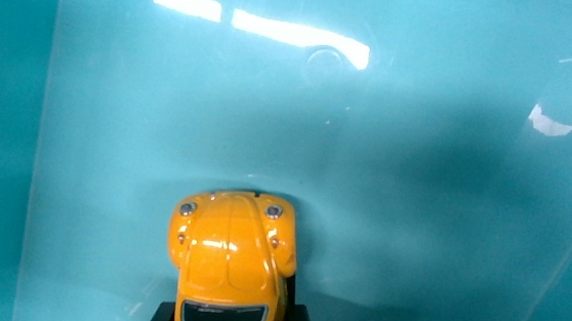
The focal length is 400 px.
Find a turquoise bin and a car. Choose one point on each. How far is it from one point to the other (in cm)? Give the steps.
Turquoise bin: at (390, 85), depth ~ 14.5 cm
Car: at (230, 237), depth ~ 13.7 cm
Difference in the image plane ~ 8.0 cm
Depth difference = 14.5 - 13.7 = 0.8 cm
Total distance = sqrt(difference in the image plane**2 + depth difference**2) = sqrt(8.0**2 + 0.8**2) = 8.0 cm
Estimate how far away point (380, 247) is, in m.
0.161
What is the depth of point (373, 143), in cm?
15.1
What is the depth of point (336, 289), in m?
0.169
